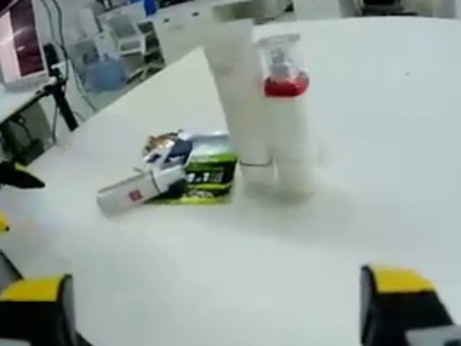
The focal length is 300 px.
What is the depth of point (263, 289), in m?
0.23
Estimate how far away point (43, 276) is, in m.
0.29
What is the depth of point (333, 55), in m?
0.66
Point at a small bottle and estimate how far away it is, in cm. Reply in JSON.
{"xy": [286, 85], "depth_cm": 25.2}
